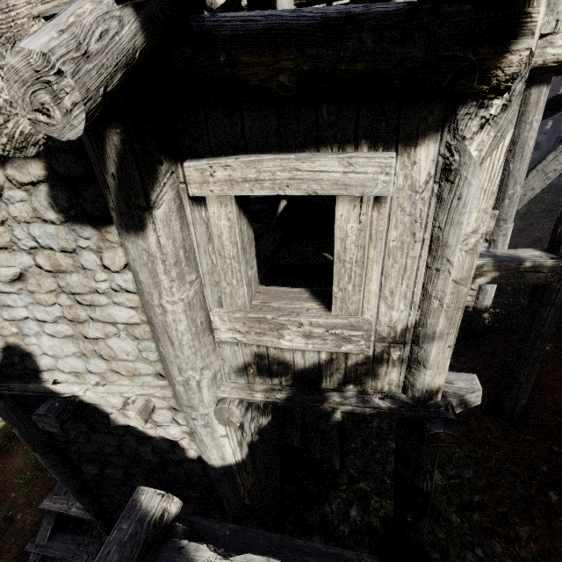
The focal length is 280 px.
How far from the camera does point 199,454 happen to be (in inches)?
135

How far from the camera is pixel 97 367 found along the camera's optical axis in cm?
299

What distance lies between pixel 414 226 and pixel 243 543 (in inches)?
110

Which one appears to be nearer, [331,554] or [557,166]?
[331,554]

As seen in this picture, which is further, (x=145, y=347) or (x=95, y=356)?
(x=95, y=356)

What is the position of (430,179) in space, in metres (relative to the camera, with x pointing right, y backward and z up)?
(0.92, -1.73, 0.63)

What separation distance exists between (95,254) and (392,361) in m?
2.68

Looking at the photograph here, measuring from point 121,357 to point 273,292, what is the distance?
5.58ft

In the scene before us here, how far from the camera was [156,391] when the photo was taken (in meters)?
2.85

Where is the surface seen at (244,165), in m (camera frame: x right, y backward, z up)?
(-0.23, -1.81, 0.74)

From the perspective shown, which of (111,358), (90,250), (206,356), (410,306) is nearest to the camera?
(410,306)

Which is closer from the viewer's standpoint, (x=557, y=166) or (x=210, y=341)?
(x=210, y=341)

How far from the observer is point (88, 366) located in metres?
3.01

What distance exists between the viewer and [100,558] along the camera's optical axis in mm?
1937

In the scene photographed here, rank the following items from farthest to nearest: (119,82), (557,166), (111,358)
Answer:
(557,166) → (111,358) → (119,82)

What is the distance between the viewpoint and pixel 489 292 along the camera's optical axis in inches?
268

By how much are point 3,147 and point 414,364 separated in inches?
115

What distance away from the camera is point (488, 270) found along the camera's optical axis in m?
4.31

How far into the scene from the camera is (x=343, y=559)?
2150mm

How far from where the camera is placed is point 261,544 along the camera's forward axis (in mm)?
2266

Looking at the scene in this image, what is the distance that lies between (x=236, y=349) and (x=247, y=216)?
1.27 meters

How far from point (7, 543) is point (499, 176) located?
10.9 meters

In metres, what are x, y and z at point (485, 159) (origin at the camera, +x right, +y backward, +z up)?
(1.14, -1.56, 0.68)
